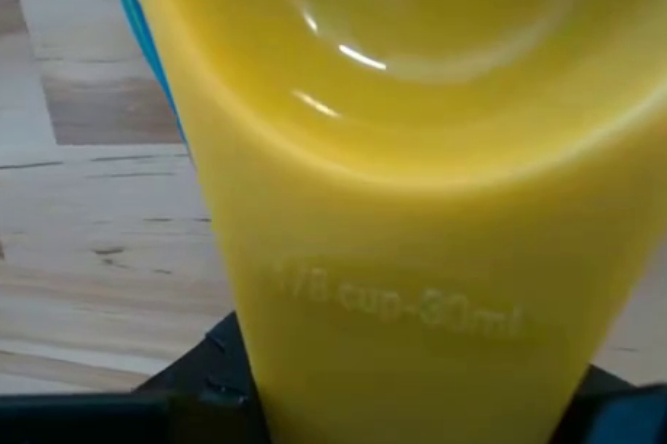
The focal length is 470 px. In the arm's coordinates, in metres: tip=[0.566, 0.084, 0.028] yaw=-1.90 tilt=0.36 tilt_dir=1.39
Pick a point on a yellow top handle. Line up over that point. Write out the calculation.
Yellow top handle: pixel (399, 314)
Where the gripper would land: (358, 294)
Error right in the image: about 0.017 m
Error up in the image: about 0.030 m, after correcting for the viewing angle (in raw pixels, the point is below the landing spot)
Image right, in the arm's axes = (cos(yaw), sin(yaw)) = (cos(-1.90), sin(-1.90)) = (-0.323, -0.946)
Image up, in the arm's axes = (-sin(yaw), cos(yaw)) = (0.946, -0.323)
Move = error right * image right + error up * image up = 0.017 * (-0.323, -0.946) + 0.030 * (0.946, -0.323) = (0.023, -0.026) m
Target = tip + move = (0.566, 0.084) + (0.023, -0.026) = (0.589, 0.058) m
Distance to move = sqrt(0.023^2 + (-0.026)^2) = 0.035 m
Lined up already (within 0.02 m)? 0.035 >= 0.02, so no
